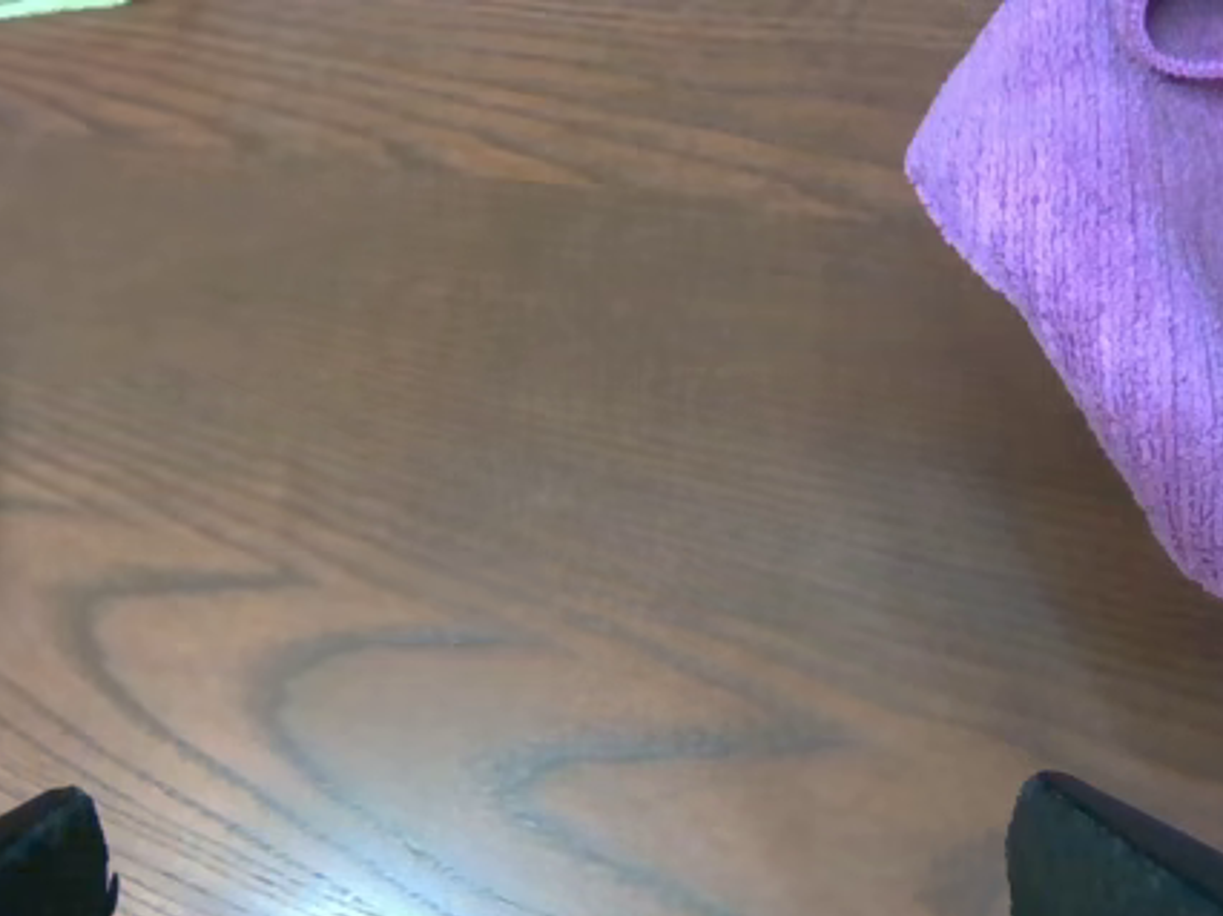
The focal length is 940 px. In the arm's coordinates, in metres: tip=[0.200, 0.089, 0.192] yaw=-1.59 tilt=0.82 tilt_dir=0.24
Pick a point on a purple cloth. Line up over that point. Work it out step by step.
Purple cloth: at (1155, 190)
Where the gripper would land: (716, 858)
Offset right in the image ≈ 0.132 m
Offset up in the image ≈ 0.168 m
Image right, in the arm's axes = (cos(yaw), sin(yaw)) = (cos(-1.59), sin(-1.59)) = (-0.019, -1.000)
Image up, in the arm's axes = (-sin(yaw), cos(yaw)) = (1.000, -0.019)
Move = offset right · image right + offset up · image up = 0.132 · (-0.019, -1.000) + 0.168 · (1.000, -0.019) = (0.165, -0.135) m
Target = tip + move = (0.200, 0.089) + (0.165, -0.135) = (0.365, -0.046) m
Distance to move = √(0.165² + (-0.135)²) = 0.213 m
Lined up to begin with (within 0.02 m)? 0.213 ≥ 0.02, so no
